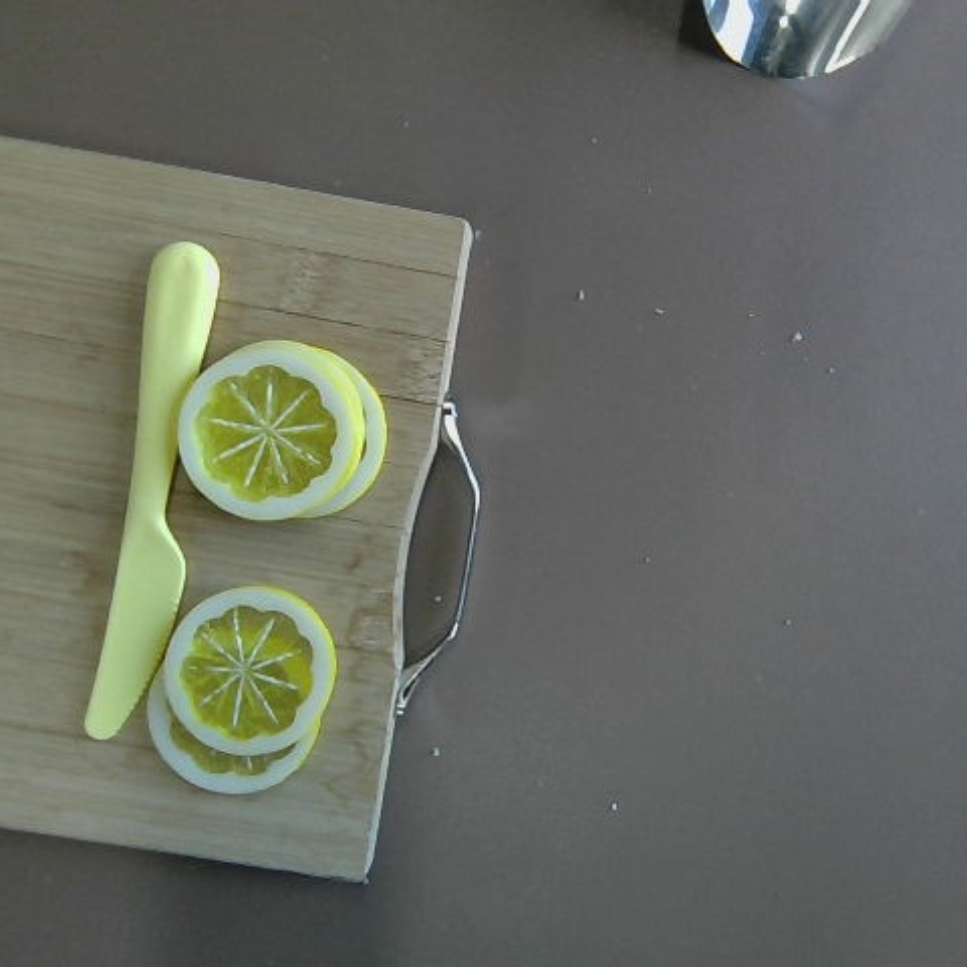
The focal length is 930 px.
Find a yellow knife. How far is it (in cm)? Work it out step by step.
Location: (150, 573)
Opposite edges: (124, 722), (193, 245)
Apparent span = √((193 - 124)² + (722 - 245)²) = 482 px
Real span ≈ 16.6 cm
Depth = focal length × real span / apparent span = 930 × 16.6 / 482 = 32.0 cm
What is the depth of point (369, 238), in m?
0.32
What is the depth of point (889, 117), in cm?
33.7
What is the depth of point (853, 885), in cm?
35.7
